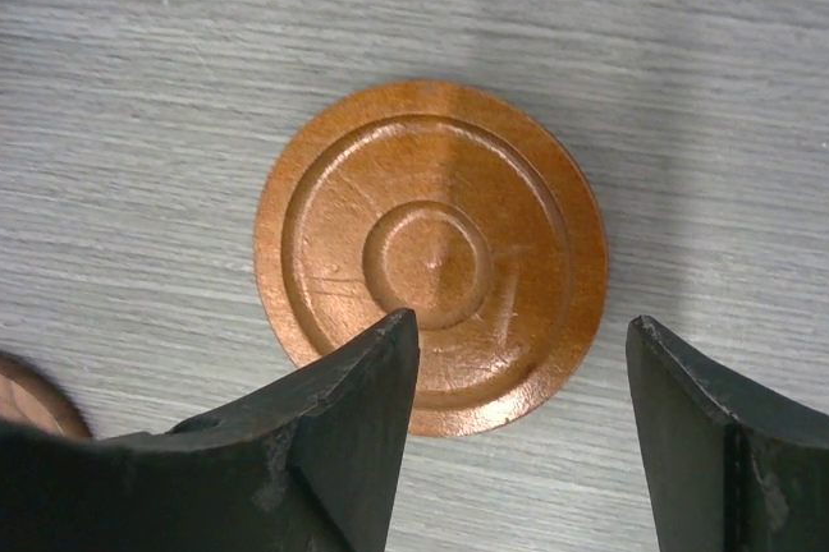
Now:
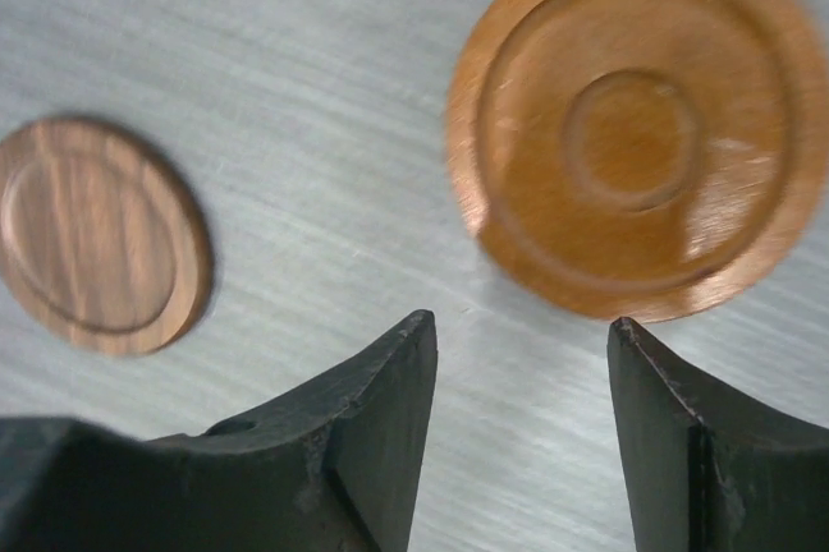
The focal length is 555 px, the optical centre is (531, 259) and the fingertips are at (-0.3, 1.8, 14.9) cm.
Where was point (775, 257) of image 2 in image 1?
[571, 368]
